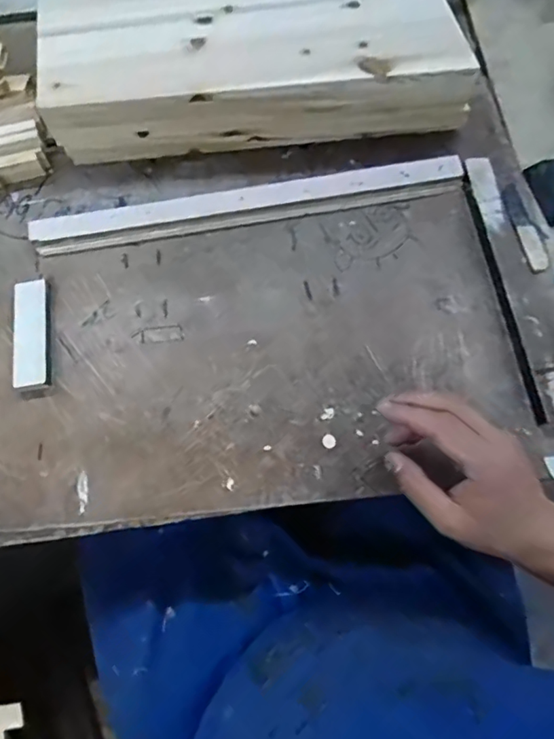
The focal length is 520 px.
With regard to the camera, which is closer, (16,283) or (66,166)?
(16,283)

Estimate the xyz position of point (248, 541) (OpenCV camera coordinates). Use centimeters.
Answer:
(-3.5, 18.6, 55.8)

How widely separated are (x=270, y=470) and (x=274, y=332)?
0.14 meters

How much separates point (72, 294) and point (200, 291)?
13.1cm

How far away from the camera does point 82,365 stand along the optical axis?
1.578 feet

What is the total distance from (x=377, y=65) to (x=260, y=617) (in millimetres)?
556

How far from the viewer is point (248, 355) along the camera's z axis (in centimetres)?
50.4

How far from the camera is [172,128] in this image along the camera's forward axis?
1.726 ft

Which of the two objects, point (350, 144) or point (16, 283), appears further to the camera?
point (350, 144)

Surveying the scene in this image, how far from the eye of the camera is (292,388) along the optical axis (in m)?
0.50

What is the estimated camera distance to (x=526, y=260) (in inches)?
21.93

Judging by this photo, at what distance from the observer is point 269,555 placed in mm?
544

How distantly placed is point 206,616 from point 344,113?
21.22 inches

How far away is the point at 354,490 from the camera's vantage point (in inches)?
18.75

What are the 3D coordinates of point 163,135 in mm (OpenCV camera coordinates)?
(-122, -246, 533)

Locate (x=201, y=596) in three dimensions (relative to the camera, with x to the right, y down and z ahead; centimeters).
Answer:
(-8.4, 24.0, 53.7)

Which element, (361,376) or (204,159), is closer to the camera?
(361,376)

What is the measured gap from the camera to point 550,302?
0.55 m

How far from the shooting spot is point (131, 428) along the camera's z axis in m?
0.47

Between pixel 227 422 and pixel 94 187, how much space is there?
30.1 centimetres

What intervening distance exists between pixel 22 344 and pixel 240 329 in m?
0.21
